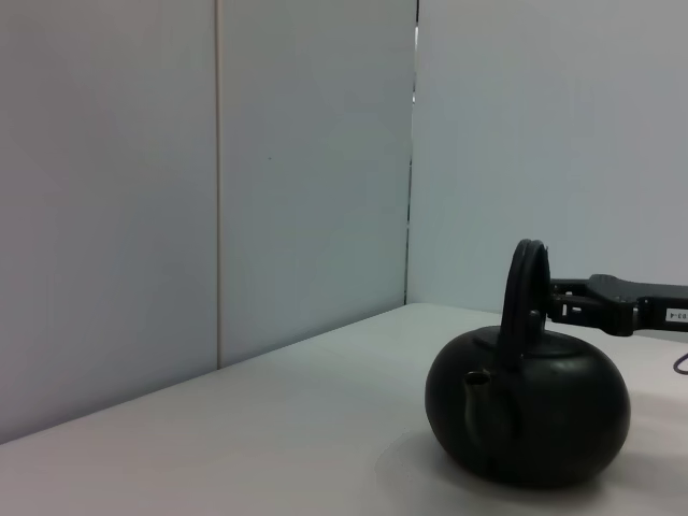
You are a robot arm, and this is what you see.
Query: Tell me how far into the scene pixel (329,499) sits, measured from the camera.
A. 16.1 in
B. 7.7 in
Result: A.
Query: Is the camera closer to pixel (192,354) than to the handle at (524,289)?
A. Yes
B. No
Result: B.
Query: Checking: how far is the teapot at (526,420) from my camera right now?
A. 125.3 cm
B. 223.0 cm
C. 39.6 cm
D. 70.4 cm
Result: C.
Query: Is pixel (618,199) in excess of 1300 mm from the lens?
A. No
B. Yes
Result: A.
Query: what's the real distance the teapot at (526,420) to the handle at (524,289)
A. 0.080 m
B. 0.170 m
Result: A.
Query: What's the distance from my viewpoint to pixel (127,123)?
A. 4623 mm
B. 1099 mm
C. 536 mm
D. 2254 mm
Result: C.
